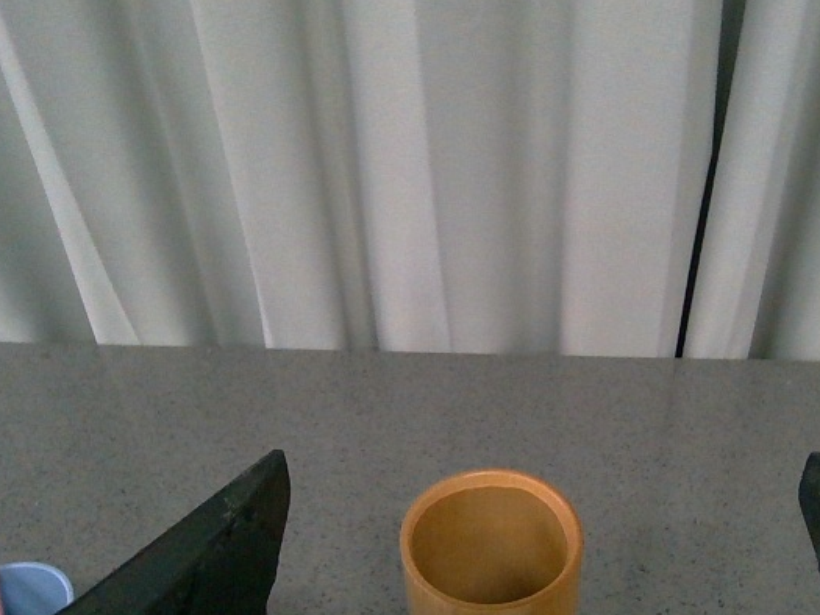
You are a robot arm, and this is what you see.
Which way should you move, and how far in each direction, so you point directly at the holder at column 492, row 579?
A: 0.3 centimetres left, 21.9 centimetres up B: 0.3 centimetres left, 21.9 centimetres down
B: 0.3 centimetres left, 21.9 centimetres down
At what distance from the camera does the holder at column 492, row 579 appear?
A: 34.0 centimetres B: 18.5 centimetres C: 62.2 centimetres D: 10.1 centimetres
A: 34.0 centimetres
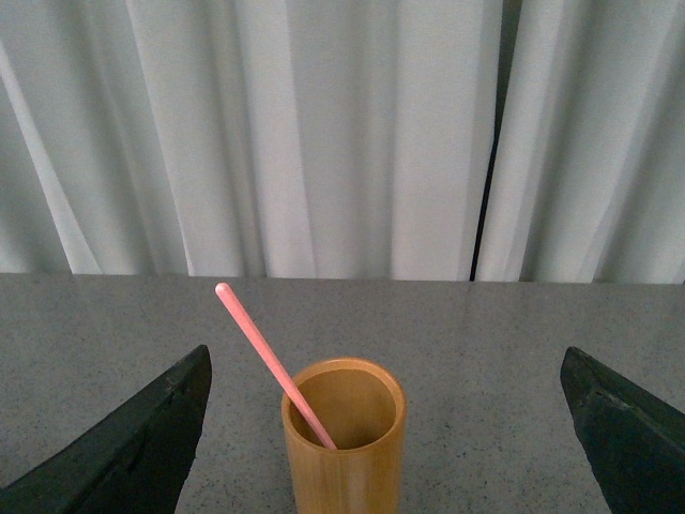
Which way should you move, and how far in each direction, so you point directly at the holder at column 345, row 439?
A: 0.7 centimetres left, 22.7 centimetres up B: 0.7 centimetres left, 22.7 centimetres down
B: 0.7 centimetres left, 22.7 centimetres down
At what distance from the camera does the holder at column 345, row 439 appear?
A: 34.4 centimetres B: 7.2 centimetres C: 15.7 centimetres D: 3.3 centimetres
A: 34.4 centimetres
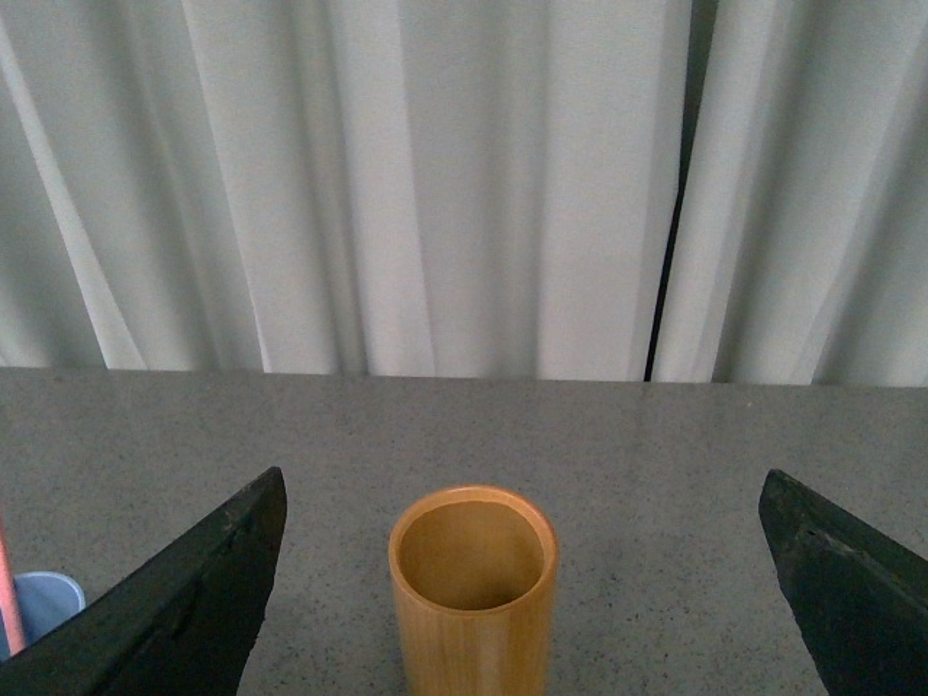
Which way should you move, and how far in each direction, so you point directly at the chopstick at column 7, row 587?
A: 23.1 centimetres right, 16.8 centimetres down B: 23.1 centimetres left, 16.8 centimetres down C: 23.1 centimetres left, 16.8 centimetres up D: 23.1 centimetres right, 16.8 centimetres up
B: 23.1 centimetres left, 16.8 centimetres down
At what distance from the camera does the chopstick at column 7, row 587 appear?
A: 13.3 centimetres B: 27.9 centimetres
B: 27.9 centimetres
